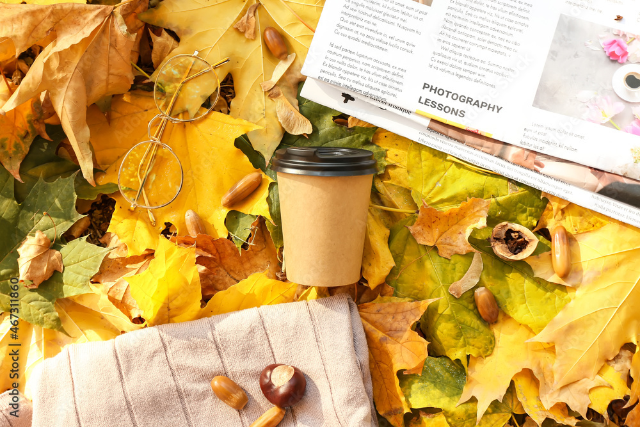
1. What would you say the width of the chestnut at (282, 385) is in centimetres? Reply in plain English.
Measured across, the chestnut at (282, 385) comes to 3.2 centimeters.
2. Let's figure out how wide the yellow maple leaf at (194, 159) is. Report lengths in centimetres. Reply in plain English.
The width across the yellow maple leaf at (194, 159) works out to 15.7 centimeters.
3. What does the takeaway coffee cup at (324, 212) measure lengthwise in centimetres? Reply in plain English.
The actual length of the takeaway coffee cup at (324, 212) is close to 10.4 centimeters.
